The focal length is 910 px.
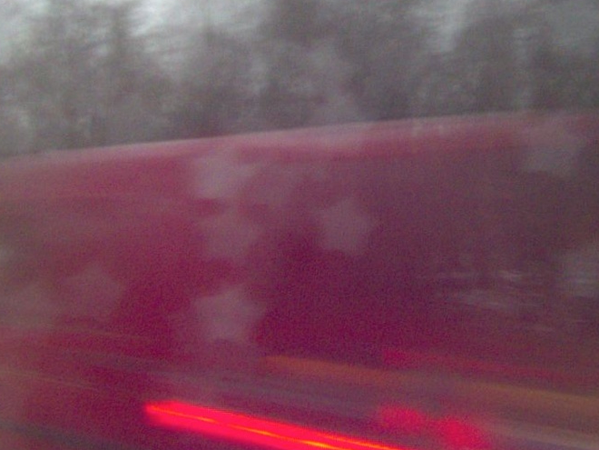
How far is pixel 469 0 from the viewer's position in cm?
237

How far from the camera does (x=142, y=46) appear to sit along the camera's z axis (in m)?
30.5

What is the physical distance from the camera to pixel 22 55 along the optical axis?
30819 mm

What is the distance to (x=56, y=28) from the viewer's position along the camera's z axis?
114 ft
